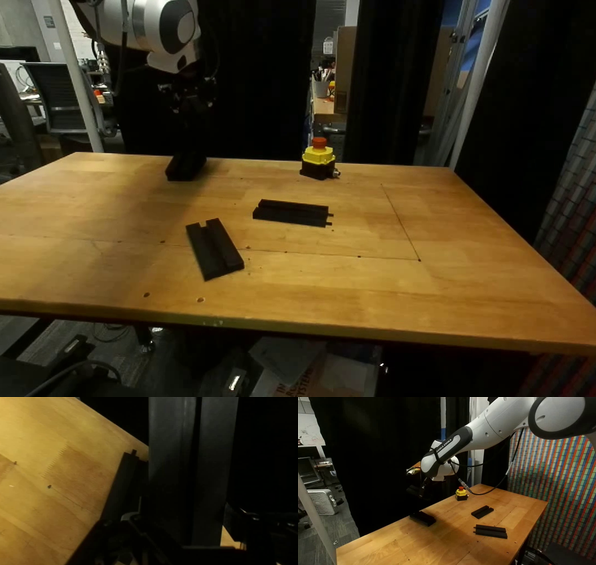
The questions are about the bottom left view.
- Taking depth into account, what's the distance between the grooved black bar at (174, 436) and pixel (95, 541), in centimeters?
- 8.6cm
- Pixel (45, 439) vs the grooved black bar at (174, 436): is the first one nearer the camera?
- No
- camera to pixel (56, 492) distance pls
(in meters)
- 0.297m
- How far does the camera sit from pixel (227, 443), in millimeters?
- 134mm
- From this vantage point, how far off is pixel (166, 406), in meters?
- 0.125m
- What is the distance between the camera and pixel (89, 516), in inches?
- 11.8in
